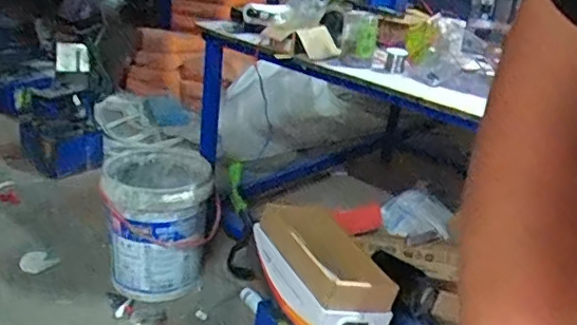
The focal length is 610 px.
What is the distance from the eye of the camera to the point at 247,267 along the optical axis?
176.3cm

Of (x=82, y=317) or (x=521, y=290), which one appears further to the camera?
(x=82, y=317)

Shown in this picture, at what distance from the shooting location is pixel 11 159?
2.66 metres

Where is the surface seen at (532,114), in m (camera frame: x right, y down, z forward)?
(0.129, -0.025, 0.323)

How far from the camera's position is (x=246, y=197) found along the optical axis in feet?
6.81

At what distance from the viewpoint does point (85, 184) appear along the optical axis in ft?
7.65

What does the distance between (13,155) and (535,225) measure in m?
2.73

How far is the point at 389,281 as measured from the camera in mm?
1356

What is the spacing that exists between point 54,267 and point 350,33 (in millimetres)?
1168

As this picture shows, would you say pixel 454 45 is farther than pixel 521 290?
Yes

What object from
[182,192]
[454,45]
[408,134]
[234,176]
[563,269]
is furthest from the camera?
[408,134]

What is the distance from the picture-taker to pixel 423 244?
170.7cm

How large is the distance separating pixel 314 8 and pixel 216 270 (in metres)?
0.80

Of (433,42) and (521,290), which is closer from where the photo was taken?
(521,290)

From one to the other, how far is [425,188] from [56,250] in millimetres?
1284

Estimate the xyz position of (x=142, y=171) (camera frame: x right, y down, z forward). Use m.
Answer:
(-0.434, 0.027, 1.811)

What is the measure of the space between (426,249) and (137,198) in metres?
0.80

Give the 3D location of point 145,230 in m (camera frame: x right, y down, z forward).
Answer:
(-0.383, 0.183, 1.635)

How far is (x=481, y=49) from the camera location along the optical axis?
1.46 meters

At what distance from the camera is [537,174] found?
0.32 metres

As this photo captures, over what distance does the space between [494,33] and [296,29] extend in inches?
18.49

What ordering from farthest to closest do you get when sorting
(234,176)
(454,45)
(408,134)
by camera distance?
(408,134) > (234,176) > (454,45)

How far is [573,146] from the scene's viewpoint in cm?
31.3
